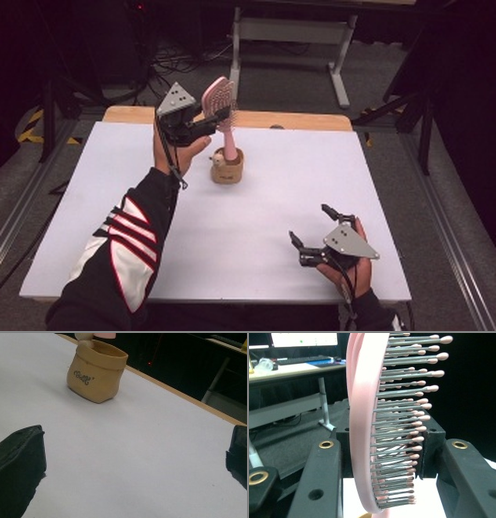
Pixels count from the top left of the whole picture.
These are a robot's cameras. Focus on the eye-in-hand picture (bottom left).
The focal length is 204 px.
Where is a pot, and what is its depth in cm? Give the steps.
Pixel: (95, 377)
Opposite edges: (73, 359), (125, 367)
Size in the image = √((125 - 73)² + (367 - 359)²) = 53 px
True size ≈ 7.9 cm
Depth = focal length · true size / size in the image = 204 · 7.9 / 53 = 30.4 cm
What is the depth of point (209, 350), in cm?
106.2
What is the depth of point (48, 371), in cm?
37.0
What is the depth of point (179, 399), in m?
0.435
